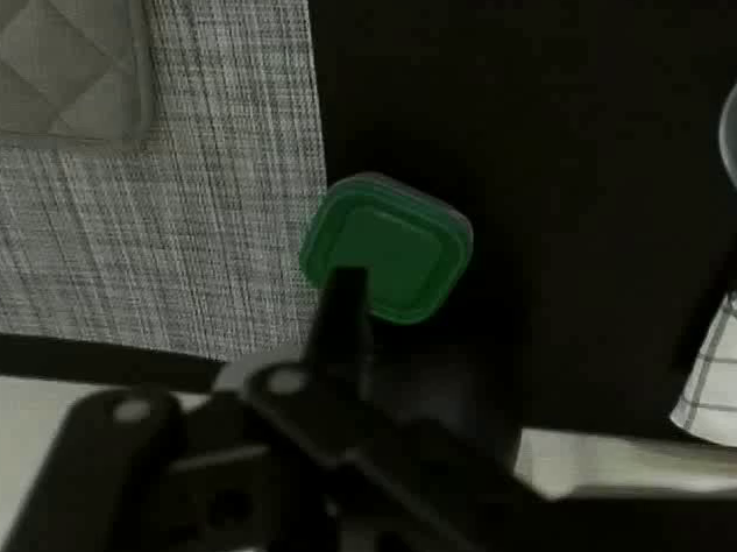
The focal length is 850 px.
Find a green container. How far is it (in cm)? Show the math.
Pixel: (385, 230)
Opposite edges: (315, 213), (456, 281)
Span in the image = √((456 − 315)² + (281 − 213)²) = 157 px
Real span ≈ 9.0 cm
Depth = focal length × real span ÷ span in the image = 850 × 9.0 ÷ 157 = 48.7 cm
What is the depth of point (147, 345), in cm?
61.3
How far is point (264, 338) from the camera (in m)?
0.583
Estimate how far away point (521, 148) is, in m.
0.480
